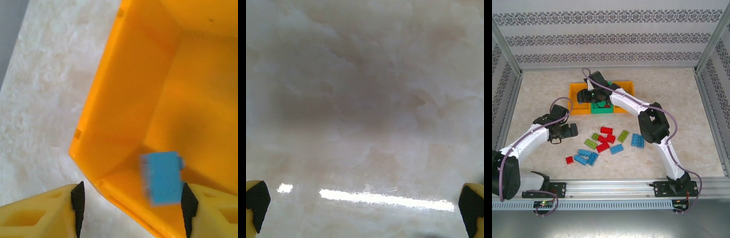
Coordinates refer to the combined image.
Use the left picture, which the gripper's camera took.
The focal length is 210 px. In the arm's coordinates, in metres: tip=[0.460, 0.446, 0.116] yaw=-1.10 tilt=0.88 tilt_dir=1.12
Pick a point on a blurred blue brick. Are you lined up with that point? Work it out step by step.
Blurred blue brick: pixel (162, 177)
Going straight down, the gripper lands at: (177, 184)
Error right in the image ≈ -0.009 m
Error up in the image ≈ 0.005 m
Image right, in the arm's axes = (cos(yaw), sin(yaw)) = (cos(-1.10), sin(-1.10)) = (0.454, -0.891)
Image up, in the arm's axes = (-sin(yaw), cos(yaw)) = (0.891, 0.454)
Move = error right * image right + error up * image up = -0.009 * (0.454, -0.891) + 0.005 * (0.891, 0.454) = (0.000, 0.010) m
New position = tip + move = (0.460, 0.446) + (0.000, 0.010) = (0.460, 0.456) m
Length of the move = sqrt(0.000^2 + 0.010^2) = 0.010 m
Lined up (within 0.02 m)? 0.010 < 0.02, so yes
